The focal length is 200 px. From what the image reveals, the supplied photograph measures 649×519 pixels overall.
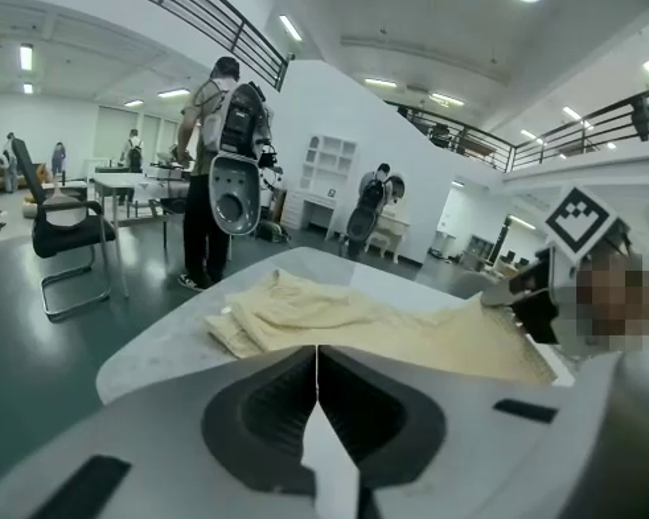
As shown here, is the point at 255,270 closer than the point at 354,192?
Yes

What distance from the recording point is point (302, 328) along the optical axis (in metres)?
0.30

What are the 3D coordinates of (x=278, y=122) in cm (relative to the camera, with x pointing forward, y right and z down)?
(380.8, -101.4, -307.5)

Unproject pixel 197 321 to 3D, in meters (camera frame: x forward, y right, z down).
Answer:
(0.259, -0.186, 0.095)

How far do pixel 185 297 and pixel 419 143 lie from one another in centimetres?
434.9

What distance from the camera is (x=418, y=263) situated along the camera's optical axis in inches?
157.09

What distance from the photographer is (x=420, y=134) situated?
10.729 ft

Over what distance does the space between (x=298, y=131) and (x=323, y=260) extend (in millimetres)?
4177

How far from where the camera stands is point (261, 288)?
1.135 feet

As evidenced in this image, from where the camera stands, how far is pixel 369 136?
11.384 feet

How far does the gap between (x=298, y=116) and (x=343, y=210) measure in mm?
2292

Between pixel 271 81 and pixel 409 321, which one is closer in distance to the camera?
pixel 409 321

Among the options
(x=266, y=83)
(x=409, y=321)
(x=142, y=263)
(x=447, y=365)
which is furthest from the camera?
(x=266, y=83)

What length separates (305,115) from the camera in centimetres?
361.3

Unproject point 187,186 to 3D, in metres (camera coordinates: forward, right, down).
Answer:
(1.180, -0.974, -0.508)

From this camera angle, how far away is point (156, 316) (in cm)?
101.4

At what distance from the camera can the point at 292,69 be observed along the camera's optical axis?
341.8 centimetres

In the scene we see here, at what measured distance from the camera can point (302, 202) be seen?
3.64 meters

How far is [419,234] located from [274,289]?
399.7 centimetres

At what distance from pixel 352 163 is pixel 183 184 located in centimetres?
315.2

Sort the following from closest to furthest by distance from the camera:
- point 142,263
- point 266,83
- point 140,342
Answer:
point 140,342
point 142,263
point 266,83

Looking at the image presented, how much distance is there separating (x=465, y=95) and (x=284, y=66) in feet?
21.18

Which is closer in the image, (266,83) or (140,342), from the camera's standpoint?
(140,342)
